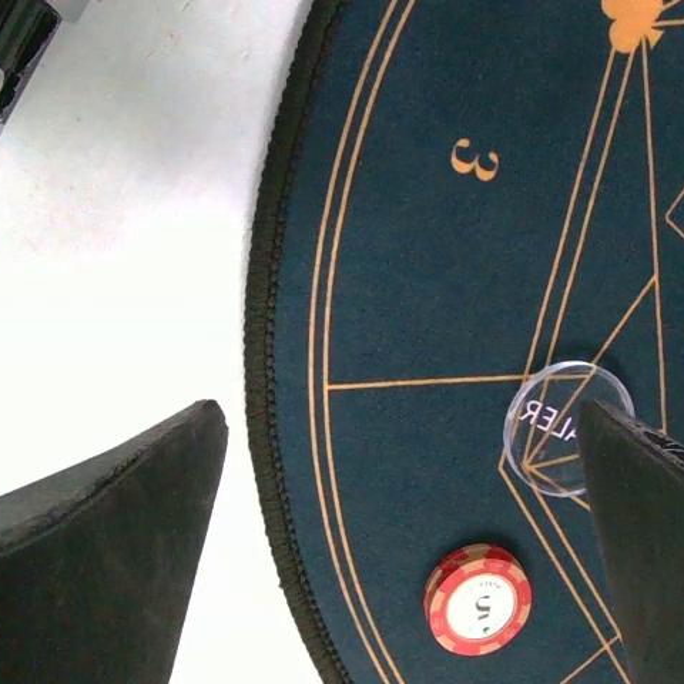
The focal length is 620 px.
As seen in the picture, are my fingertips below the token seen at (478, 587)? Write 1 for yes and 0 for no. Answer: 0
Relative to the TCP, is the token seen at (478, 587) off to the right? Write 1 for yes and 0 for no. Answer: 1
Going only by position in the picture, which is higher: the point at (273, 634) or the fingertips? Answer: the fingertips
